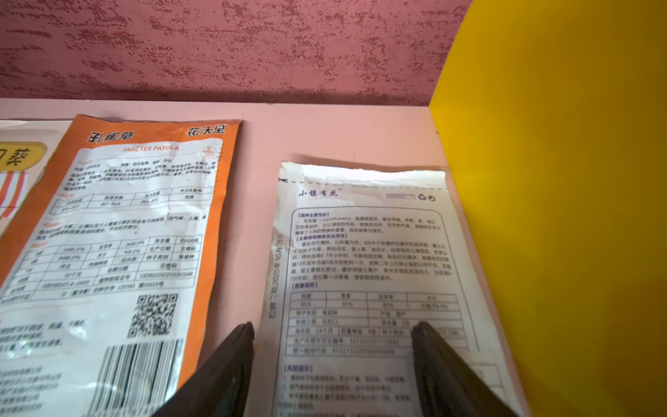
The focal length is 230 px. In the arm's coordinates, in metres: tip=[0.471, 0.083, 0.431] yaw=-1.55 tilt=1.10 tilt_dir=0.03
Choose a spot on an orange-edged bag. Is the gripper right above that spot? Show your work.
Orange-edged bag: pixel (109, 239)
Spot straight below the gripper: (330, 340)
Error right in the picture ≈ -0.115 m
Error up in the picture ≈ 0.040 m
Picture right, in the arm's axes = (cos(yaw), sin(yaw)) = (cos(-1.55), sin(-1.55)) = (0.021, -1.000)
Picture up, in the arm's axes = (-sin(yaw), cos(yaw)) = (1.000, 0.021)
Move = error right × picture right + error up × picture up = -0.115 × (0.021, -1.000) + 0.040 × (1.000, 0.021) = (0.038, 0.116) m
Goal = tip + move = (0.471, 0.083) + (0.038, 0.116) = (0.509, 0.199) m
Length of the move = √(0.038² + 0.116²) = 0.122 m
Lined up (within 0.02 m)? 0.122 ≥ 0.02, so no
